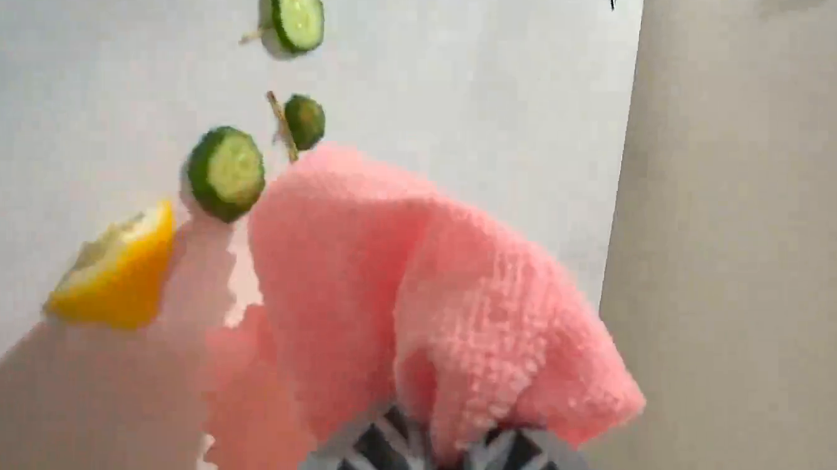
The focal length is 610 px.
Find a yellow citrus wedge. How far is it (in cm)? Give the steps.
Position in the image: (113, 281)
Edge pixels: (80, 251), (167, 272)
Apparent size = sqrt((167 - 80)^2 + (272 - 251)^2) = 89 px
Actual size ≈ 2.3 cm
Distance = focal length * actual size / apparent size = 610 * 2.3 / 89 = 15.8 cm
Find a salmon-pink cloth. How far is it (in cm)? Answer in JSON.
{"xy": [397, 295], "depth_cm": 11.8}
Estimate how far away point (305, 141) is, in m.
0.220
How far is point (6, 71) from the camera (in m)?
0.122
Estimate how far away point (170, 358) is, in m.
0.171
